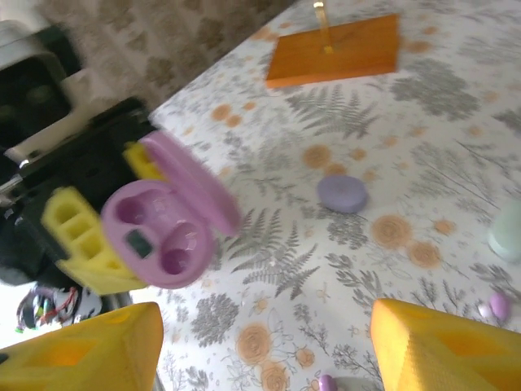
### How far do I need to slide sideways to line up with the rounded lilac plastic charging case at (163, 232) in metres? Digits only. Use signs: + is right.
-0.048

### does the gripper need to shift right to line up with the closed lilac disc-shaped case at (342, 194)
Yes.

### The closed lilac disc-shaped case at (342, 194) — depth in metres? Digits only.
0.371

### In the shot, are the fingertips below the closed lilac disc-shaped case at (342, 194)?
Yes.

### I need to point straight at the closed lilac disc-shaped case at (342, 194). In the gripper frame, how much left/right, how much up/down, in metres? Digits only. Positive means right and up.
0.093, -0.084

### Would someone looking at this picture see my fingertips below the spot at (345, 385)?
No.

